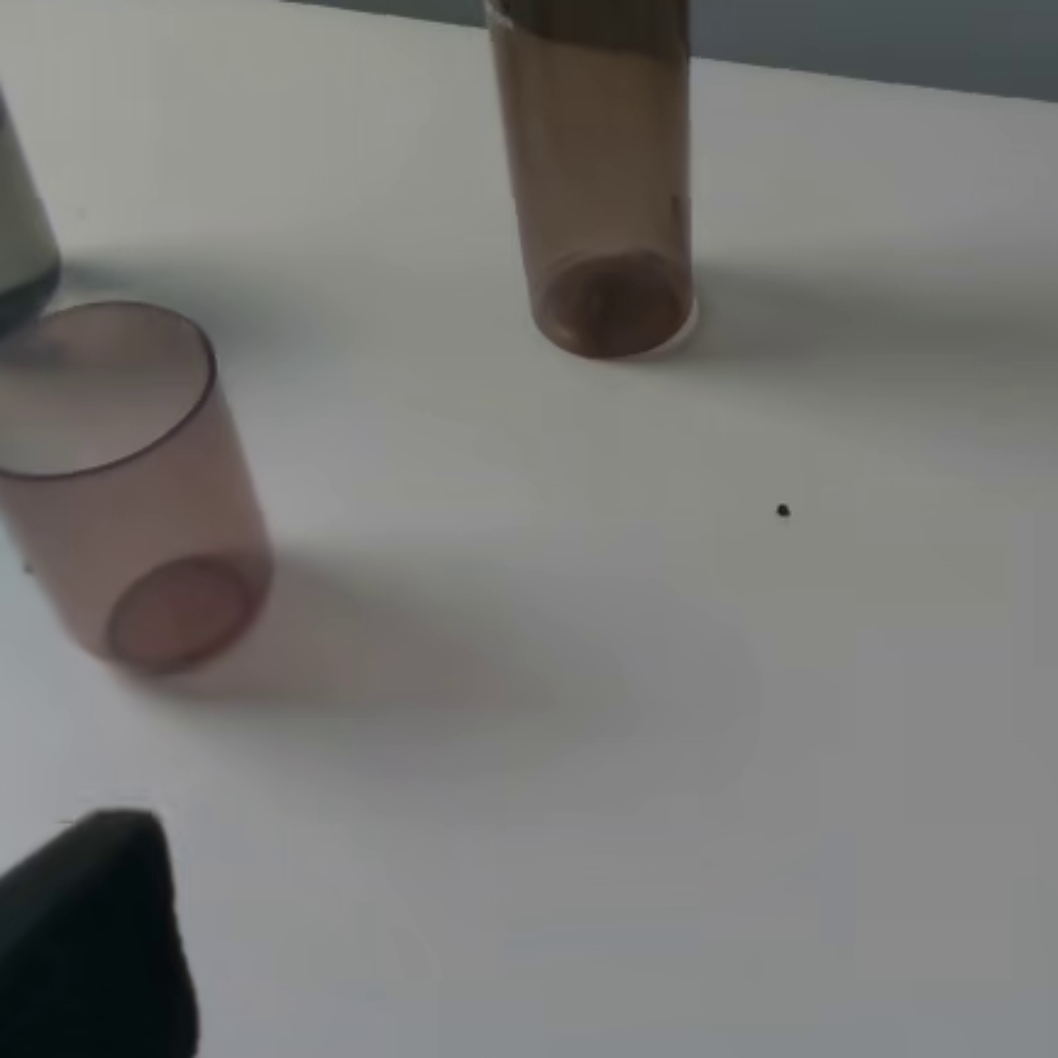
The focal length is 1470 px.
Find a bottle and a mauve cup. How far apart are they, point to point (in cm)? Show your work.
Bottle: at (594, 118), depth: about 48.3 cm
Mauve cup: at (113, 477), depth: about 39.5 cm
Difference across the image: about 17.0 cm
Depth difference = 48.3 - 39.5 = 8.8 cm
Distance = sqrt(difference across the image^2 + depth difference^2) = sqrt(17.0^2 + 8.8^2) = 19.1 cm
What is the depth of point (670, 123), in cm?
49.7
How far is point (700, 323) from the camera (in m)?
0.55
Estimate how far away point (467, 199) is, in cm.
61.9
